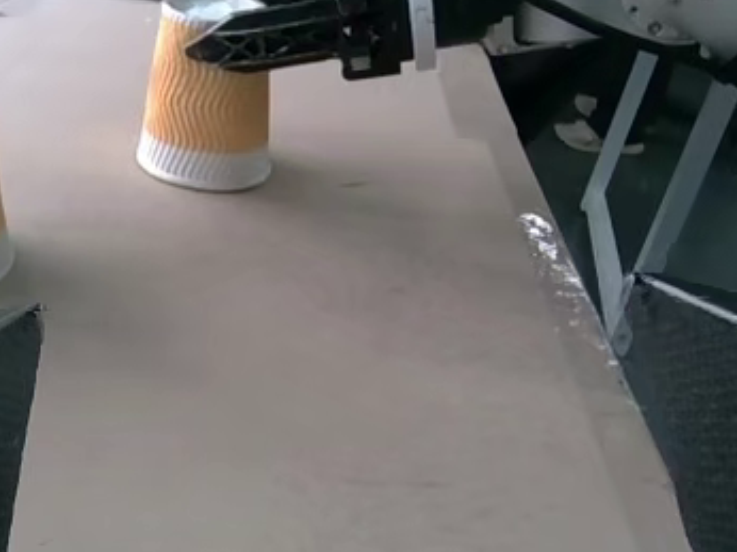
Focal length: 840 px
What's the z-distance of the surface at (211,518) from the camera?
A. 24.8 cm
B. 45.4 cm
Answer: A
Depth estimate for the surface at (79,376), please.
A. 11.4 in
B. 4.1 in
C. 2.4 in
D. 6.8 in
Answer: A
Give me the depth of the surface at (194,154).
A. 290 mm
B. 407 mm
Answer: B
